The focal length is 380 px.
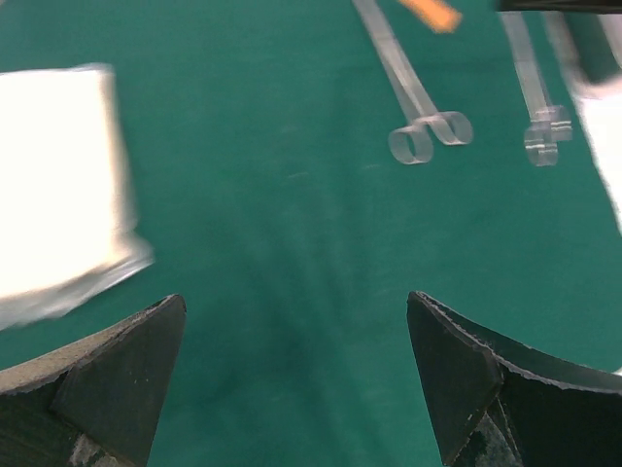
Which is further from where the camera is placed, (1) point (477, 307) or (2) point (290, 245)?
(1) point (477, 307)

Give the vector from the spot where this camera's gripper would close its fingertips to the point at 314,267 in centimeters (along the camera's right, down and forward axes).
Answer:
(0.6, -0.6, 8.8)

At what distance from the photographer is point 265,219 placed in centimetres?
23.1

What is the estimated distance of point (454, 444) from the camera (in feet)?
0.335

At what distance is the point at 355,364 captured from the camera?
9.25 inches

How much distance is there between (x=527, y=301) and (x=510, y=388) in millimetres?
252

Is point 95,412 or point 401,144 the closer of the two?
point 95,412

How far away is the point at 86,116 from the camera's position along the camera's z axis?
19.6 cm

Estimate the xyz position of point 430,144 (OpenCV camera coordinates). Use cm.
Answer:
(8.5, -7.0, 28.6)

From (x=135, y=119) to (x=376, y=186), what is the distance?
0.512ft

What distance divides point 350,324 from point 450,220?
11.1 cm

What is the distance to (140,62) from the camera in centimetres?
22.1

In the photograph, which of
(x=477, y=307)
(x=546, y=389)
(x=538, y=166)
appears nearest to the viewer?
(x=546, y=389)

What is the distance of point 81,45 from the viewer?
211mm

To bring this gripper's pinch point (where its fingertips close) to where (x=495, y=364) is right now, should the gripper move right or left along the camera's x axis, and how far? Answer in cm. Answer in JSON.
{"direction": "right", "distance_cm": 4.6}

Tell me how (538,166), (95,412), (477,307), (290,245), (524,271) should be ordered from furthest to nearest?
(538,166), (524,271), (477,307), (290,245), (95,412)

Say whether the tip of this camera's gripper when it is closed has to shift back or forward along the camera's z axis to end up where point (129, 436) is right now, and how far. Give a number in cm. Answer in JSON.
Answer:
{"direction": "back", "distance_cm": 4.6}

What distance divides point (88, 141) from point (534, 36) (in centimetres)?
38.2

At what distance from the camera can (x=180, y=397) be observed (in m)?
0.198

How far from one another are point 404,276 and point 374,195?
2.34 inches

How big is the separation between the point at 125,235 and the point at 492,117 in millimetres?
289

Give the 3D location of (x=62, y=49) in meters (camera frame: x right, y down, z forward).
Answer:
(-0.141, -0.104, 0.208)

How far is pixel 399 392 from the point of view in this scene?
24.2 centimetres

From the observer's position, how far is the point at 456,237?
0.279 m

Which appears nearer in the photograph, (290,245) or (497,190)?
(290,245)

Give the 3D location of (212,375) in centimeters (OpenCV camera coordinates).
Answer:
(-5.7, 7.5, 20.6)

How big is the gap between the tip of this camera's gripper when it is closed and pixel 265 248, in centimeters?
8.5
